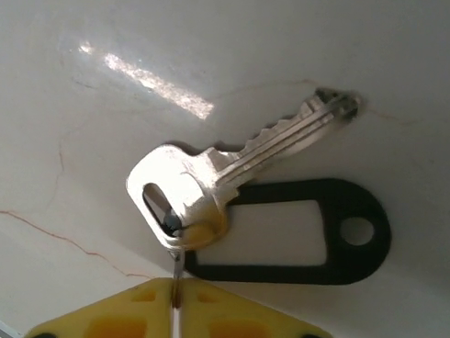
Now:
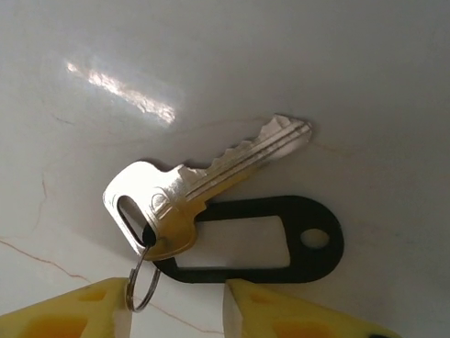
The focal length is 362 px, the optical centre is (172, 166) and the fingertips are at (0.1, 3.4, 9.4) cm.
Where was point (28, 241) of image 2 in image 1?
[44, 217]
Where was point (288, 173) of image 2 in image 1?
[331, 151]
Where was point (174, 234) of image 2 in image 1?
[202, 223]
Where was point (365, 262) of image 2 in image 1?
[413, 261]
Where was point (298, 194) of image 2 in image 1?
[342, 177]
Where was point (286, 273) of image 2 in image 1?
[321, 272]
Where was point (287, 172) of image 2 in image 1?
[330, 150]
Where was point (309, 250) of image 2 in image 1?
[349, 246]
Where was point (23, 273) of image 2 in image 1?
[38, 250]
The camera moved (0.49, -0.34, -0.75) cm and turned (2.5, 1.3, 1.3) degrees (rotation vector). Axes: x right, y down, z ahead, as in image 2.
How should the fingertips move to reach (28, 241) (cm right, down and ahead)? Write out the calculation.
Same point in image 1: (44, 217)
Lens distortion: small
Corrected for the turn = (44, 217) rotated by (-2.5, -1.3, -1.3) degrees = (35, 237)
Disparity in x = 35 - 28 = 7 px, too small to triangulate
Depth by eye ≈ 11.5 cm
Right of the camera = (x - centre x) · depth / focal length = (28 - 172) · 11.5 / 362 = -4.6 cm
Down from the camera = (y - centre y) · depth / focal length = (241 - 166) · 11.5 / 362 = 2.4 cm
From the fingertips = (right, down, depth) - fingertips = (-4.6, 2.4, 11.5) - (0.1, 3.4, 9.4) = (-4.7, -1.0, 2.1) cm
If I closed now, would that point be between the fingertips? no
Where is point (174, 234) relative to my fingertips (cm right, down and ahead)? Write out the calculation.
Same point in image 1: (202, 223)
Lens distortion: small
Corrected for the turn = (202, 223) rotated by (-2.5, -1.3, -1.3) degrees = (195, 239)
Disparity in x = 195 - 174 = 21 px
Pixels from centre = 195 - 172 = 23 px
Depth = (focal length · move right - pixels from centre · move ahead) / disparity = (362 · 0.49 - 23 · (-0.75)) / 21 = (177.38 - (-17.25)) / 21 = 194.63 / 21 = 9.3 cm
Right of the camera = (x - centre x) · depth / focal length = (174 - 172) · 9.3 / 362 = 0.1 cm
Down from the camera = (y - centre y) · depth / focal length = (234 - 166) · 9.3 / 362 = 1.7 cm
From the fingertips = (right, down, depth) - fingertips = (0.1, 1.7, 9.3) - (0.1, 3.4, 9.4) = (0.0, -1.7, -0.1) cm
If I closed now, would that point be between the fingertips? maybe
